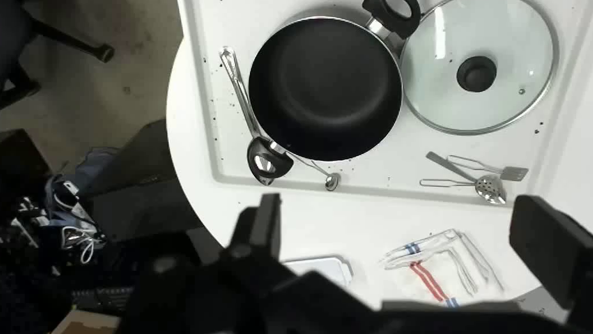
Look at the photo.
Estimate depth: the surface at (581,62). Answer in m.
About 0.65 metres from the camera.
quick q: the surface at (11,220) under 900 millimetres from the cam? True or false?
False
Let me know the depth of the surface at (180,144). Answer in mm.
Somewhere near 921 millimetres.
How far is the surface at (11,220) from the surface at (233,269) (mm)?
Roughly 1818 millimetres.
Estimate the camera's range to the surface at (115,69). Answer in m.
Somewhere near 1.70 metres.
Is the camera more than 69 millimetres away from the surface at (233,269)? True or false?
True
